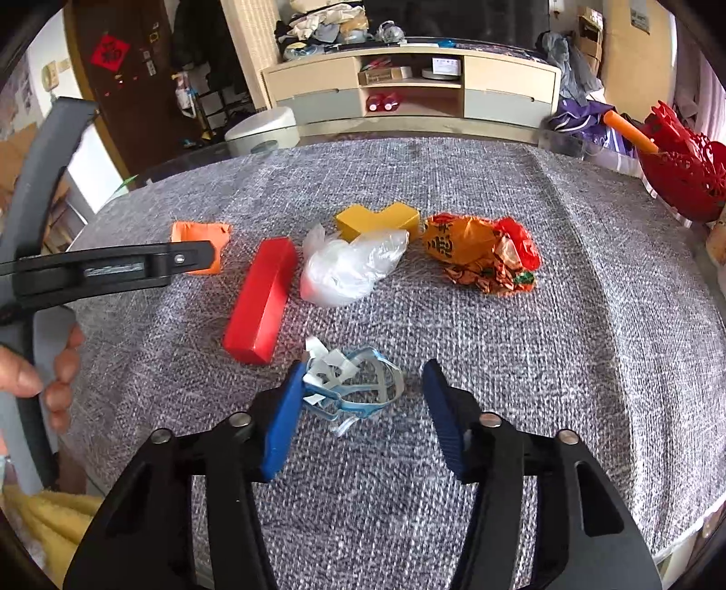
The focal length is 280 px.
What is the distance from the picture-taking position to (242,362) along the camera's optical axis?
0.141m

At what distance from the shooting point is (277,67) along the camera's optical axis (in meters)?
1.016

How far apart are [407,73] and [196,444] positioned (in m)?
1.598

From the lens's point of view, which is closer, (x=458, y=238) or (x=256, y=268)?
(x=458, y=238)

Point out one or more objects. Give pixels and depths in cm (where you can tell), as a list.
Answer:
- crumpled clear plastic bag (347, 268)
- notched yellow block (379, 220): 16.7 cm
- glossy red rectangular block (261, 302): 14.2 cm
- red lattice basket (685, 177)
- crinkled orange wrapper (481, 254): 12.7 cm

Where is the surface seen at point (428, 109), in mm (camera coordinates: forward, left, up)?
(1187, -345, 989)

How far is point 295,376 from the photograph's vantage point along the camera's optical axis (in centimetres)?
10.5

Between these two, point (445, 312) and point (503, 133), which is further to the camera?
point (503, 133)

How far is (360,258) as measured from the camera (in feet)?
0.443

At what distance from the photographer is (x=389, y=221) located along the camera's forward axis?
0.542 ft

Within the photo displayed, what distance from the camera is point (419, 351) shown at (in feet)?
0.441

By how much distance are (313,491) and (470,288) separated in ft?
0.437

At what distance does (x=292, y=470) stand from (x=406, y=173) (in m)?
0.242

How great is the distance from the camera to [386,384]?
12.3 cm

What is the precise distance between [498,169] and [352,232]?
0.576ft

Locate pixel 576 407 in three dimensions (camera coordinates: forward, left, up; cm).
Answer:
(10.1, -10.6, -5.4)

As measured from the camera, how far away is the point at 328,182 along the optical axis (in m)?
0.242
